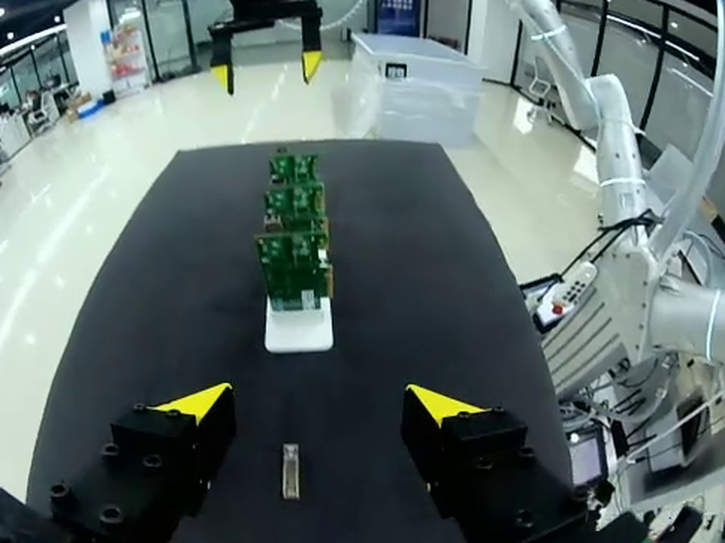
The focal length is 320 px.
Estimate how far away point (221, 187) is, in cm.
59.6
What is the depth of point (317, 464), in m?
0.274
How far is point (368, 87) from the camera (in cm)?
222.9
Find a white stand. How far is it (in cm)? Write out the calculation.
Position in the image: (292, 331)
Endpoints: (267, 327), (331, 324)
Apparent size = √((331 − 267)² + (327 − 324)²) = 64 px
Physical size ≈ 7.8 cm
Distance from the camera = focal length × physical size ÷ apparent size = 320 × 7.8 ÷ 64 = 39.0 cm
